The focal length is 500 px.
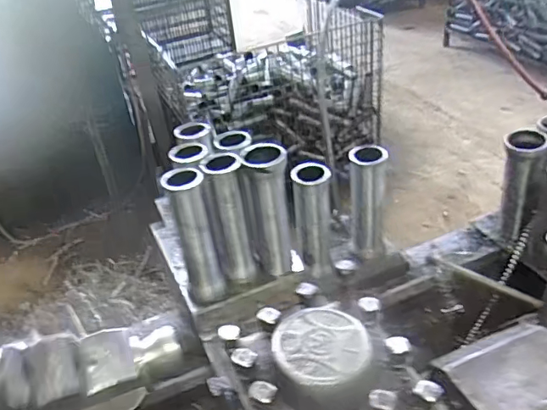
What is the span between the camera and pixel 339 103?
2278 millimetres

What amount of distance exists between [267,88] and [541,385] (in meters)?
1.785

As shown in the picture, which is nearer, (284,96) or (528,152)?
(528,152)

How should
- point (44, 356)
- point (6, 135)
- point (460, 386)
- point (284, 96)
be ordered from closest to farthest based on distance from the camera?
point (44, 356), point (460, 386), point (284, 96), point (6, 135)

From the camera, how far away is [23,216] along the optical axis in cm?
239.3

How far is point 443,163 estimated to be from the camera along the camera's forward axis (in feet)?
8.297

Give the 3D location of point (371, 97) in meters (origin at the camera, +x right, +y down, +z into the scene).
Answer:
(0.439, -0.485, 2.292)

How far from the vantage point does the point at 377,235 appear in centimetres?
81.0

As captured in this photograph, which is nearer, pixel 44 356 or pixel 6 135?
pixel 44 356

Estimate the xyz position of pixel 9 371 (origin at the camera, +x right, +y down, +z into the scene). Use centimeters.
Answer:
(-23.9, 15.1, 43.7)

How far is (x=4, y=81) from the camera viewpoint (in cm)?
227.8

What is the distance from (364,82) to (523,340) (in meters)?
1.854

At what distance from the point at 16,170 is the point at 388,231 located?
5.886 ft

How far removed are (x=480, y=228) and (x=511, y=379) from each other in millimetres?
395

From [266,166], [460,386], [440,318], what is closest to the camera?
[460,386]

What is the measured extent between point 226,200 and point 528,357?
38.8cm

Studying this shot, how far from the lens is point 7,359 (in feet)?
1.443

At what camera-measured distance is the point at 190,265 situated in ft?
2.248

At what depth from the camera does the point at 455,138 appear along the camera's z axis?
103.11 inches

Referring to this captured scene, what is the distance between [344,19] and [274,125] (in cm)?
56.6

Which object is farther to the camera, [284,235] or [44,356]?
[284,235]

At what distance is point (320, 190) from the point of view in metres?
0.703

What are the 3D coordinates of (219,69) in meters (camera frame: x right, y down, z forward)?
(-0.230, -0.572, 2.100)
